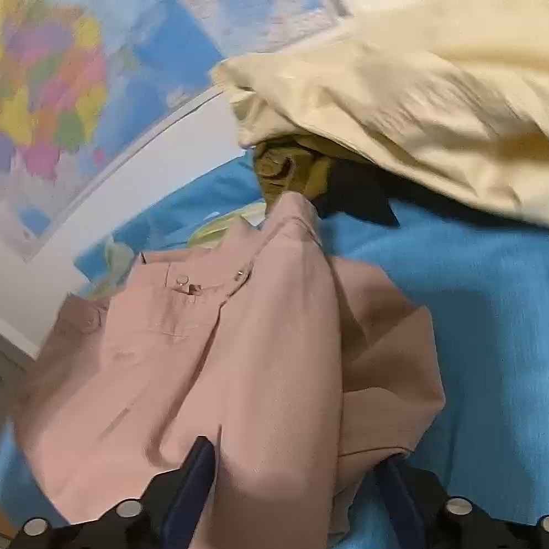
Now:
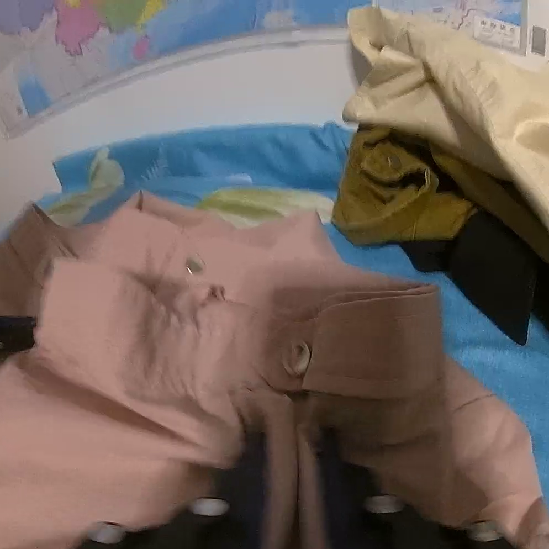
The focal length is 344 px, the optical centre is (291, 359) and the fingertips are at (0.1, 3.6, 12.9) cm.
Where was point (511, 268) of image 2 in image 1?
[363, 184]
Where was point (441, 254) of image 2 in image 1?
[328, 201]
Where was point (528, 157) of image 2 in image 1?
[319, 114]
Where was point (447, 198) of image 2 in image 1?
[319, 163]
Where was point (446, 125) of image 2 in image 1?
[284, 121]
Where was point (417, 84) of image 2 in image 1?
[260, 105]
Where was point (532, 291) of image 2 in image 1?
[380, 189]
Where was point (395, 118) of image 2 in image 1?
[262, 133]
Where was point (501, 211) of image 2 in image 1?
[341, 154]
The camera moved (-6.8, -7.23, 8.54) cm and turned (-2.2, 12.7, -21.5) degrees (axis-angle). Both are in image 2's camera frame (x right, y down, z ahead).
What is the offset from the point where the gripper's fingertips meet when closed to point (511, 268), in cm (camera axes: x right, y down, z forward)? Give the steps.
Same point in image 1: (363, 184)
Lens distortion: too large to triangulate
Estimated depth ≈ 15.1 cm
Right of the camera ≈ 11.7 cm
Down from the camera ≈ -4.8 cm
From the fingertips = (right, down, depth) - fingertips = (11.7, -4.8, 15.1) - (0.1, 3.6, 12.9) = (11.6, -8.4, 2.2) cm
Would closing now pinch that exact spot? no
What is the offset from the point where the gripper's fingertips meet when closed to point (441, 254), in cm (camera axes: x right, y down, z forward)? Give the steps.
Same point in image 1: (328, 201)
Lens distortion: significant, but it mostly cancels in the depth
Corrected for the turn = (328, 201) rotated by (2.2, -12.7, 21.5) degrees = (311, 199)
Shift in x = 311 - 441 = -130 px
Pixels from centre = 311 - 291 = 20 px
Depth = (focal length × move right - pixels from centre × move ahead) / shift = (344 × (-6.8) - 20 × 8.54) / (-130) = (-2339.2 - 170.8) / (-130) = -2510 / (-130) = 19.3 cm
Right of the camera ≈ 9.4 cm
Down from the camera ≈ -6.6 cm
From the fingertips = (right, down, depth) - fingertips = (9.4, -6.6, 19.3) - (0.1, 3.6, 12.9) = (9.3, -10.2, 6.4) cm
Would closing now pinch that exact spot? no
